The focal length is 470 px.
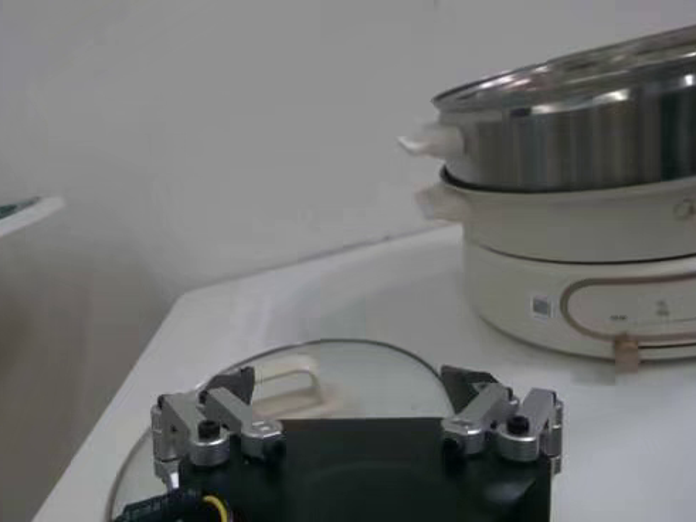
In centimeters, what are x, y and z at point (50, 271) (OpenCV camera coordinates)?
(-50.5, 1.8, 75.9)

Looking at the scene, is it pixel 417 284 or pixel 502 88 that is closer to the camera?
pixel 502 88

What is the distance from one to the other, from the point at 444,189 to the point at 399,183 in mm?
310

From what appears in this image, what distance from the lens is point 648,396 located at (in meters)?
0.338

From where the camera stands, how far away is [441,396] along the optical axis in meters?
0.387

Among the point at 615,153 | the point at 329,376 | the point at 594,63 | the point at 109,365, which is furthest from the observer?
the point at 109,365

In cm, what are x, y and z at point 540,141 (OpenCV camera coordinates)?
(13.2, -8.2, 32.7)

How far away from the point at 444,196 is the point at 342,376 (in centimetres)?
19.3

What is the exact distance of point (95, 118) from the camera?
2.252 feet

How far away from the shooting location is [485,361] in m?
0.420

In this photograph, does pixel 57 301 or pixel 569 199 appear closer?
pixel 569 199

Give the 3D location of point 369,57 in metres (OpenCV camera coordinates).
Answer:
(0.030, -0.294, 0.678)

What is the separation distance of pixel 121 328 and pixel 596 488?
755 millimetres

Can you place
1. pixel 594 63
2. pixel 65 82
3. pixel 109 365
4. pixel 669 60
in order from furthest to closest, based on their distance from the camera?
1. pixel 109 365
2. pixel 65 82
3. pixel 594 63
4. pixel 669 60

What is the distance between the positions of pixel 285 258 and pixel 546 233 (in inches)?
19.27

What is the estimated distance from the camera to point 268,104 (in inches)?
27.30

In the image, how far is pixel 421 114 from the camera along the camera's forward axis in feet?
2.325

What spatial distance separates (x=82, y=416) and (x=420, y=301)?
2.321 feet

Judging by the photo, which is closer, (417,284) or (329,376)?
(329,376)

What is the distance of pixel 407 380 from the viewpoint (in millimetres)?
417

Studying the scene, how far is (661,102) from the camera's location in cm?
28.5

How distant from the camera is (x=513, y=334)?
1.371 ft

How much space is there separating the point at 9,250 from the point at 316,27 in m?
0.612
